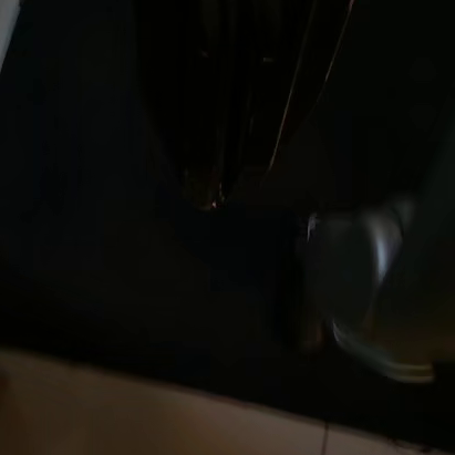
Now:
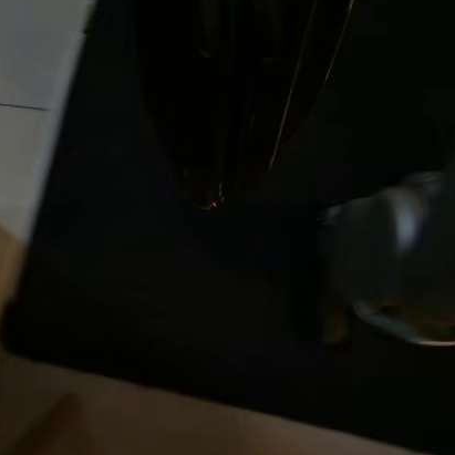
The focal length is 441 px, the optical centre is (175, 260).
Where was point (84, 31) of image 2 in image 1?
[20, 3]
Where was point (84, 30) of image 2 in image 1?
[20, 2]
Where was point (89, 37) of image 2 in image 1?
[25, 9]
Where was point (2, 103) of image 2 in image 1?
out of view
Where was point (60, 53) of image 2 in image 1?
out of view
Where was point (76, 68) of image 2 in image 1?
[11, 41]
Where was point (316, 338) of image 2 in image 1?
[240, 318]
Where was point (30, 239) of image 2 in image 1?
out of view
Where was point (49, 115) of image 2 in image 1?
out of view
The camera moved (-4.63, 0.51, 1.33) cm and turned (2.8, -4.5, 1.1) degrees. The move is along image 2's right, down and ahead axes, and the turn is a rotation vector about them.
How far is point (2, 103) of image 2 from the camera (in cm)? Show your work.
In image 1: out of view, so can't triangulate
Depth by eye ~ 65.1 cm
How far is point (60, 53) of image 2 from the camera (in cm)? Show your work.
In image 1: out of view, so can't triangulate
Depth by eye ~ 65.8 cm
